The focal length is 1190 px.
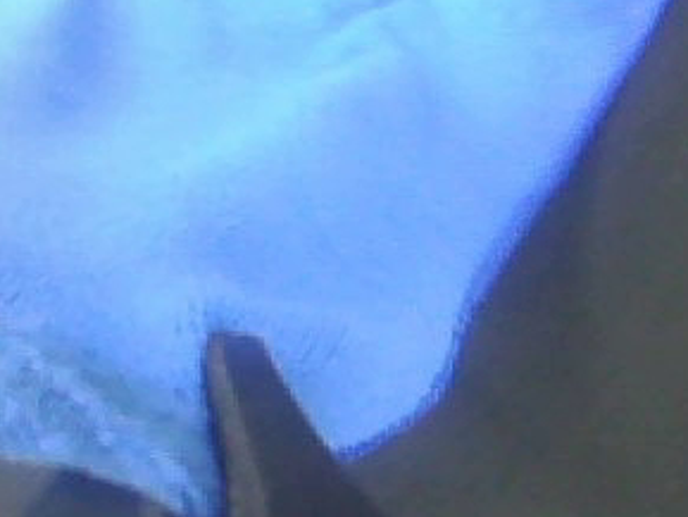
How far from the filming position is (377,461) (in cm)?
49.5

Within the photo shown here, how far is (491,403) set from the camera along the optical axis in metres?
0.50

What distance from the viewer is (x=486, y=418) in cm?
49.5

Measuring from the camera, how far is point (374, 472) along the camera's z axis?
493 mm

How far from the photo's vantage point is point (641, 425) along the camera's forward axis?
49.2cm

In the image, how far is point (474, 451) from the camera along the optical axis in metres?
0.49

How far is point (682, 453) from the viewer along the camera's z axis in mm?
490

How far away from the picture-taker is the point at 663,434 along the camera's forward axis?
0.49m

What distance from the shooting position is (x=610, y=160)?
0.51 m
